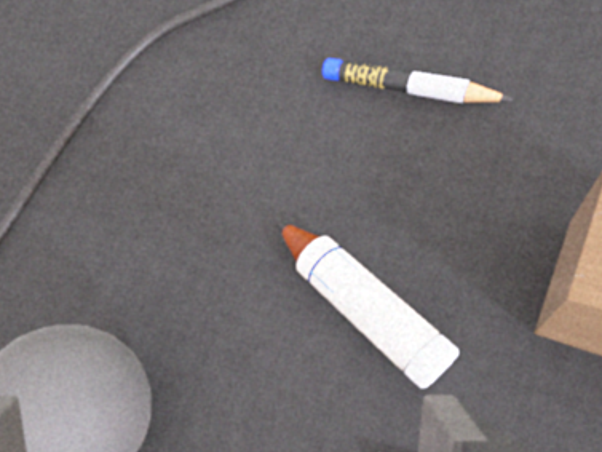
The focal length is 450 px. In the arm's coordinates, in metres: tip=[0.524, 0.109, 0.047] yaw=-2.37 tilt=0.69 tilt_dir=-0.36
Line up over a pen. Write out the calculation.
Pen: at (409, 82)
Where the gripper would land if lowered straight down: (309, 431)
Offset right in the picture ≈ 0.053 m
Offset up in the picture ≈ 0.149 m
Picture right, in the arm's axes = (cos(yaw), sin(yaw)) = (cos(-2.37), sin(-2.37)) = (-0.717, -0.697)
Picture up, in the arm's axes = (-sin(yaw), cos(yaw)) = (0.697, -0.717)
Move = offset right · picture right + offset up · picture up = 0.053 · (-0.717, -0.697) + 0.149 · (0.697, -0.717) = (0.066, -0.144) m
Target = tip + move = (0.524, 0.109) + (0.066, -0.144) = (0.590, -0.035) m
Distance to move = √(0.066² + (-0.144)²) = 0.158 m
Lined up before moving (within 0.02 m)? 0.158 ≥ 0.02, so no
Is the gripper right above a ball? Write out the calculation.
Ball: at (71, 408)
Where the gripper would land if lowered straight down: (309, 431)
Offset right in the picture ≈ -0.068 m
Offset up in the picture ≈ 0.008 m
Picture right, in the arm's axes = (cos(yaw), sin(yaw)) = (cos(-2.37), sin(-2.37)) = (-0.717, -0.697)
Picture up, in the arm's axes = (-sin(yaw), cos(yaw)) = (0.697, -0.717)
Move = offset right · picture right + offset up · picture up = -0.068 · (-0.717, -0.697) + 0.008 · (0.697, -0.717) = (0.054, 0.042) m
Target = tip + move = (0.524, 0.109) + (0.054, 0.042) = (0.578, 0.151) m
Distance to move = √(0.054² + 0.042²) = 0.068 m
Lined up (within 0.02 m)? 0.068 ≥ 0.02, so no
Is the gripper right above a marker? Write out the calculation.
Marker: at (371, 305)
Where the gripper would land if lowered straight down: (309, 431)
Offset right in the picture ≈ 0.029 m
Offset up in the picture ≈ 0.044 m
Picture right, in the arm's axes = (cos(yaw), sin(yaw)) = (cos(-2.37), sin(-2.37)) = (-0.717, -0.697)
Picture up, in the arm's axes = (-sin(yaw), cos(yaw)) = (0.697, -0.717)
Move = offset right · picture right + offset up · picture up = 0.029 · (-0.717, -0.697) + 0.044 · (0.697, -0.717) = (0.010, -0.052) m
Target = tip + move = (0.524, 0.109) + (0.010, -0.052) = (0.534, 0.057) m
Distance to move = √(0.010² + (-0.052)²) = 0.053 m
Lined up (within 0.02 m)? 0.053 ≥ 0.02, so no
